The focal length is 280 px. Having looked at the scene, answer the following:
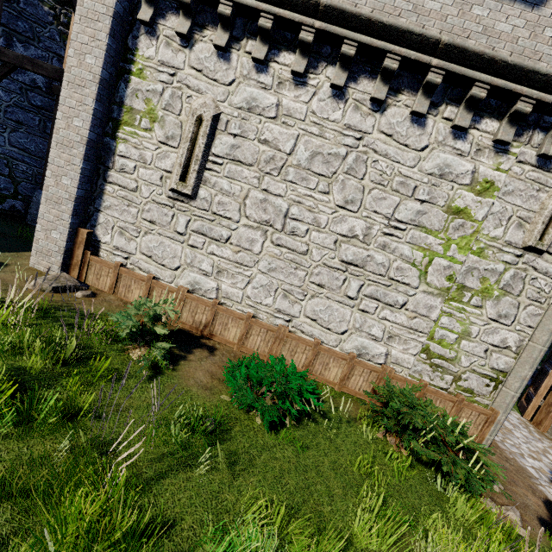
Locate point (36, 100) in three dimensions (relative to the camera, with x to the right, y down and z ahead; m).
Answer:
(-9.48, -6.96, 10.94)

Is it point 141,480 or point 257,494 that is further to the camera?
point 257,494

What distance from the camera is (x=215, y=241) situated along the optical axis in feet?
24.9

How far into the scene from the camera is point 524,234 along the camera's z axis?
6637 mm

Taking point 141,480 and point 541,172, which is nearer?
point 141,480

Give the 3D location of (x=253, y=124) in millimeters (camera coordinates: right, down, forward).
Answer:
(-580, -3843, 7008)

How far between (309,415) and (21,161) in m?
14.6

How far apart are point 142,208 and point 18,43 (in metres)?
9.15

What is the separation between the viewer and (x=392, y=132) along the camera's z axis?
666cm

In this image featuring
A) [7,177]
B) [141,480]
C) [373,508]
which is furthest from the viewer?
[7,177]

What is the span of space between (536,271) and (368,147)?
16.6 feet

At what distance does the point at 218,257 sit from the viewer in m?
7.66

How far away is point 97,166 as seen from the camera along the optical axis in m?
7.66

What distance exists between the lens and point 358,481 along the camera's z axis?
4.89 meters

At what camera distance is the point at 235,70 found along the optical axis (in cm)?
686

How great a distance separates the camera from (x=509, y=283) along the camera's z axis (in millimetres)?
6852

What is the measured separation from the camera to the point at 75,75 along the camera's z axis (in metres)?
6.84

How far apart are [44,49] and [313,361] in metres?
15.1

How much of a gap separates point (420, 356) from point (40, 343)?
8485 mm

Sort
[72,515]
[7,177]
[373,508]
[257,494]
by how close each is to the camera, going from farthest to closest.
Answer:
[7,177], [373,508], [257,494], [72,515]

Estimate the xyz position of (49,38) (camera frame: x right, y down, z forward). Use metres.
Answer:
(-8.65, -9.08, 10.55)

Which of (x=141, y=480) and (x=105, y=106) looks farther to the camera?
(x=105, y=106)

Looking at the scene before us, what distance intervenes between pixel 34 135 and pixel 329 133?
12.2m
